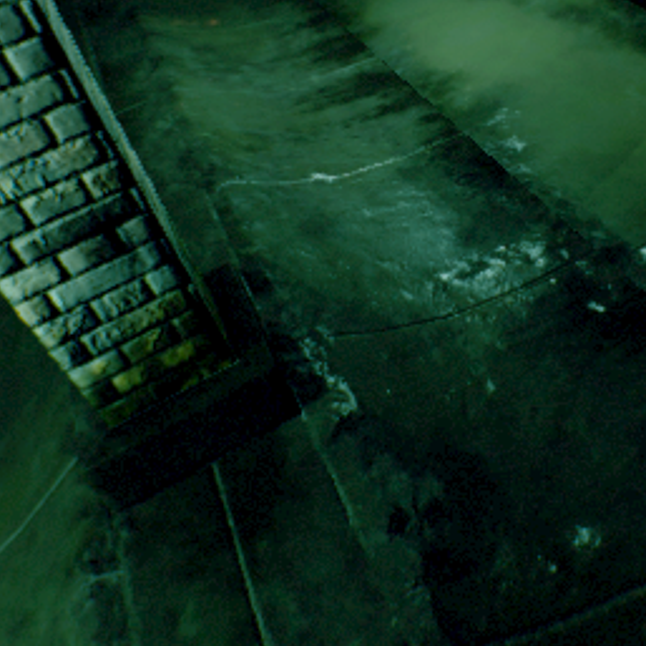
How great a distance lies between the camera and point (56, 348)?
2.47 m

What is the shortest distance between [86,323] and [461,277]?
1575 millimetres

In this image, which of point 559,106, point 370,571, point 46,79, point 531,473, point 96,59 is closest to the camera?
point 46,79

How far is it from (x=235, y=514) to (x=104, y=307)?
0.73m

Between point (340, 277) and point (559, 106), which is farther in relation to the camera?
point (559, 106)

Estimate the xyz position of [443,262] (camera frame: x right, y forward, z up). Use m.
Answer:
(0.53, 3.50, 0.27)

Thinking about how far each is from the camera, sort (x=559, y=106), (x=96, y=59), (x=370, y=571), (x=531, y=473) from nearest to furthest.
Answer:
(x=370, y=571), (x=531, y=473), (x=559, y=106), (x=96, y=59)

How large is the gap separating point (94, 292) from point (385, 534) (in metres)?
1.05

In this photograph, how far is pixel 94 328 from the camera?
2.47 m

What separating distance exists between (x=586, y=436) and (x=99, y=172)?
173 cm

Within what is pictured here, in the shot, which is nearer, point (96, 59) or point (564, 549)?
point (564, 549)

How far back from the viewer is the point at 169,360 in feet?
8.62

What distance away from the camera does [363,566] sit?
236cm

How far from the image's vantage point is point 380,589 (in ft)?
7.53

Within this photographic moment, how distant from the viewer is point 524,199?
3682 mm

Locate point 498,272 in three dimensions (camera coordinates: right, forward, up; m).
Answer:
(0.75, 3.38, 0.22)

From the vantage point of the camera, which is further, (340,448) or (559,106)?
(559,106)

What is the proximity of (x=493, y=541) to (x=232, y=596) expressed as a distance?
728 mm

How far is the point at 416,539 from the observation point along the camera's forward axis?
2.38 m

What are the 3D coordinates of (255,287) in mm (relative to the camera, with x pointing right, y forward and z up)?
(-252, 3326, 160)

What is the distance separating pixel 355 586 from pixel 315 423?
572 mm

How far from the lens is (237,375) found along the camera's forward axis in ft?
8.78

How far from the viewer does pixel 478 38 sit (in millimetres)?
5155
